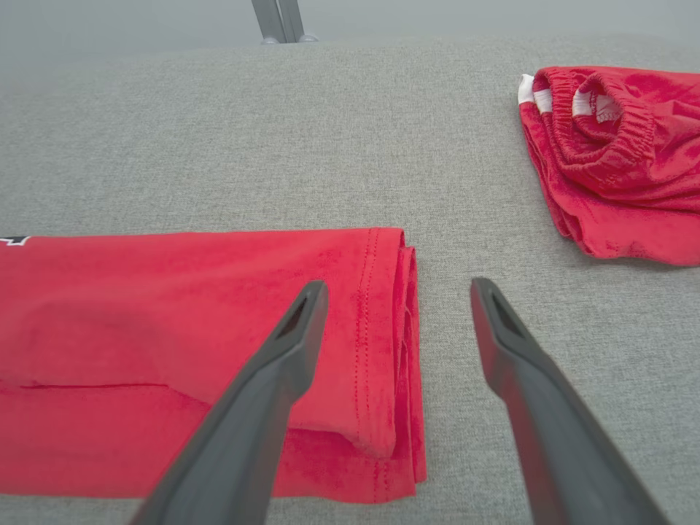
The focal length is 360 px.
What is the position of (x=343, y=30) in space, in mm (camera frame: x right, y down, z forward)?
(-11, -403, 620)

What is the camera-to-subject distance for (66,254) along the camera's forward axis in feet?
0.71

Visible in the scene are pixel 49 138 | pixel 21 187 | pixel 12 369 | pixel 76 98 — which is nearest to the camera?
pixel 12 369

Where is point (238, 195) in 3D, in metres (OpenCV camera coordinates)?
(-0.073, -0.044, 0.244)

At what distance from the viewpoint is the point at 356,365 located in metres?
0.15

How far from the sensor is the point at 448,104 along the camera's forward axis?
0.912 ft

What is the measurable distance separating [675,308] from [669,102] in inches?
5.24

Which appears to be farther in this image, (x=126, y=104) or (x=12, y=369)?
(x=126, y=104)

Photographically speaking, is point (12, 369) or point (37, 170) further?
point (37, 170)

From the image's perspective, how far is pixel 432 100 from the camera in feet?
0.92

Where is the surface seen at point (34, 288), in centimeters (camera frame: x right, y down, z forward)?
(-17.3, 1.4, 20.7)

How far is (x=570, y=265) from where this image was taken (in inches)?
7.66

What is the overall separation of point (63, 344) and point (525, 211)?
26.4 centimetres

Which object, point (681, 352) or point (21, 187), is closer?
point (681, 352)

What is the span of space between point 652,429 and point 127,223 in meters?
0.32

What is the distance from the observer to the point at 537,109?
0.25 m

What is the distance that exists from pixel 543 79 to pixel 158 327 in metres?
0.29

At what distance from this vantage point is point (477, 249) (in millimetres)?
206

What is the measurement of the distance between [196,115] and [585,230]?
11.51 inches

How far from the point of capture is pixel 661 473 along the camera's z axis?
0.475ft

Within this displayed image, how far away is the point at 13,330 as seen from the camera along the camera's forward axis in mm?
192

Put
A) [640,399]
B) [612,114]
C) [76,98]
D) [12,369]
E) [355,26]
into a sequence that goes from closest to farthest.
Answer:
[640,399] → [12,369] → [612,114] → [76,98] → [355,26]

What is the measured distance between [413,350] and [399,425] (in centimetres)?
3.5
